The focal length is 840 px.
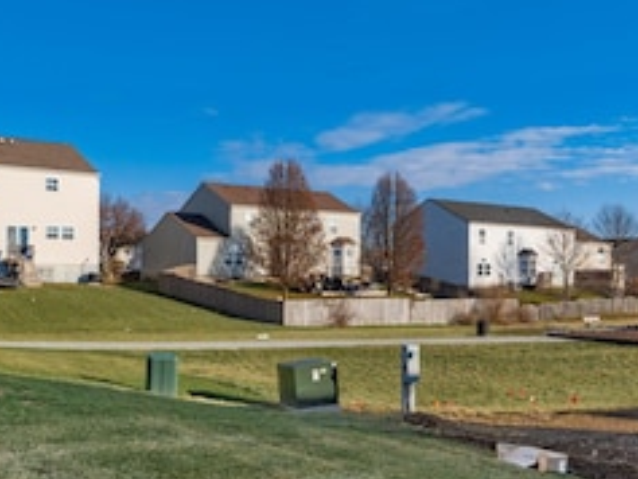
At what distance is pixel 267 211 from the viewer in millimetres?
50224

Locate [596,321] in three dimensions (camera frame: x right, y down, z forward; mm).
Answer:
(12770, 3820, 39138)

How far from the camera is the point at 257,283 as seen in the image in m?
50.2

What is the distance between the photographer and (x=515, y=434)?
1132 cm

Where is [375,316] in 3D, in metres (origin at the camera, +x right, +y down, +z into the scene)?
(2.52, 3.50, 38.17)

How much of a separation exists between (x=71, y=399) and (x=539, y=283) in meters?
58.8

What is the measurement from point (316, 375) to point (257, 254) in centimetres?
3789

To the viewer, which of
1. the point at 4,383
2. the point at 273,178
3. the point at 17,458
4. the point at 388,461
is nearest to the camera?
the point at 17,458

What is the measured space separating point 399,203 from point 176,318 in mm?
28212

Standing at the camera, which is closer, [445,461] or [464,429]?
[445,461]

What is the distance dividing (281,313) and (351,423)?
984 inches

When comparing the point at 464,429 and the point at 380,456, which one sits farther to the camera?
the point at 464,429

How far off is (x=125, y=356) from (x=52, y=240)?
22559 mm

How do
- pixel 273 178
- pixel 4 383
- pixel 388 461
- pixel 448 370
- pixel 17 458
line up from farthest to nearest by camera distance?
pixel 273 178 → pixel 448 370 → pixel 4 383 → pixel 388 461 → pixel 17 458

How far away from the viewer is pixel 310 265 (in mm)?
48703

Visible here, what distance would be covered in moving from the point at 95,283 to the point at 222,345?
18732mm

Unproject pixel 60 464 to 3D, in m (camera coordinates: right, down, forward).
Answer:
(-1.98, 1.72, 6.39)

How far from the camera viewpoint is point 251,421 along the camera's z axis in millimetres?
9464

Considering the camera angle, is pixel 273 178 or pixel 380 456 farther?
pixel 273 178

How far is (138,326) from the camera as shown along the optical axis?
32711 millimetres

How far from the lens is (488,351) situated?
25983 millimetres

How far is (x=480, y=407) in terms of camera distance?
615 inches

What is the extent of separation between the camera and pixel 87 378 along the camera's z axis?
1595 centimetres
